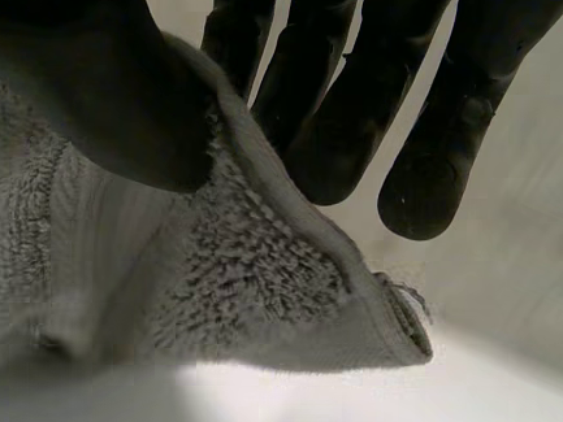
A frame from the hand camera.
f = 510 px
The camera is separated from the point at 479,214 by 59.3 centimeters.
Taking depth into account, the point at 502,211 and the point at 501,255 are 5.0 centimeters apart.
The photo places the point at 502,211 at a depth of 58.3 centimeters.
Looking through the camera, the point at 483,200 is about 58.9 centimeters away.
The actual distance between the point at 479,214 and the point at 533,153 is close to 8.5 centimeters.
